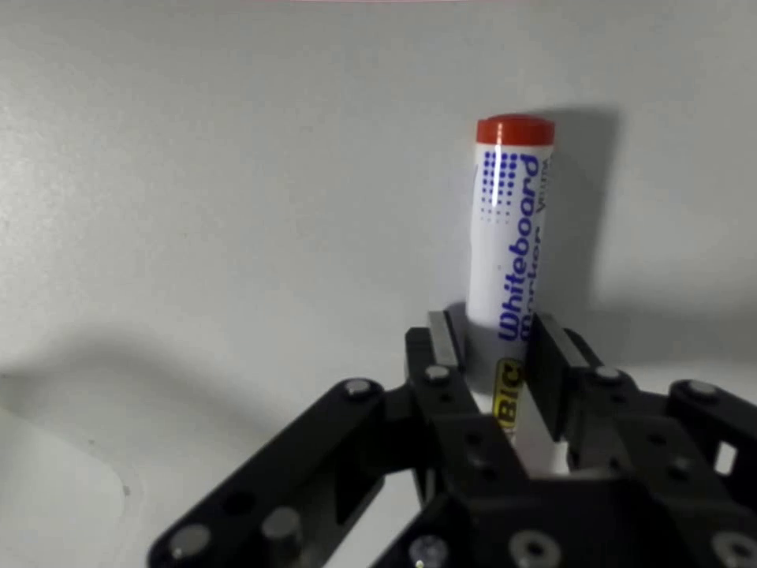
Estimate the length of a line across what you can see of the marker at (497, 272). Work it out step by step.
True size ≈ 1.9 cm
Edge pixels: (470, 270), (537, 277)
Apparent size = √((537 - 470)² + (277 - 270)²) = 67 px
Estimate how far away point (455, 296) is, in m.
0.182
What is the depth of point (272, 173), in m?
0.175
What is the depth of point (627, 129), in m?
0.162
